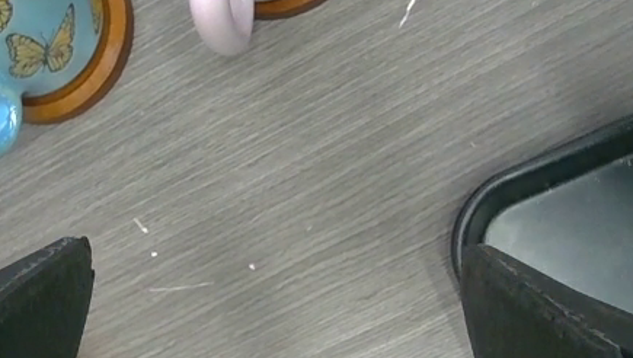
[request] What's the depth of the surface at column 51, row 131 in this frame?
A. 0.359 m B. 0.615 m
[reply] A
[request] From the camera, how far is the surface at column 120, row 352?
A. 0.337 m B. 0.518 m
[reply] A
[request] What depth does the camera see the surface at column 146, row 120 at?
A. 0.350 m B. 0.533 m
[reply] A
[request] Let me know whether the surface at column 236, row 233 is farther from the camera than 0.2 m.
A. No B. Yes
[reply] B
